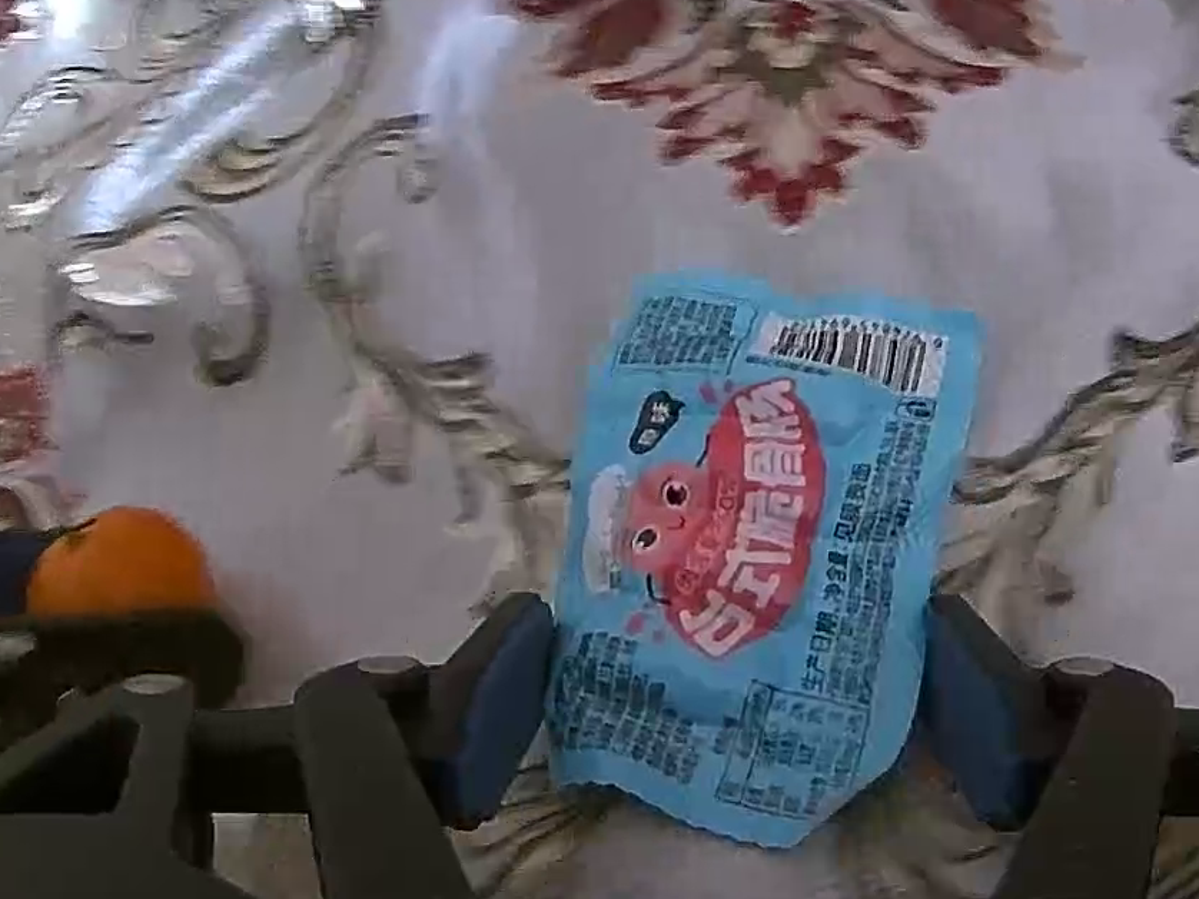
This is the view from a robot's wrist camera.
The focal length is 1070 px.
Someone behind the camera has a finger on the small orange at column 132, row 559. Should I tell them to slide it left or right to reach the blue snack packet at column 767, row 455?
right
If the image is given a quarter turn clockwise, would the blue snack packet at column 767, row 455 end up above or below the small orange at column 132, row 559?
below
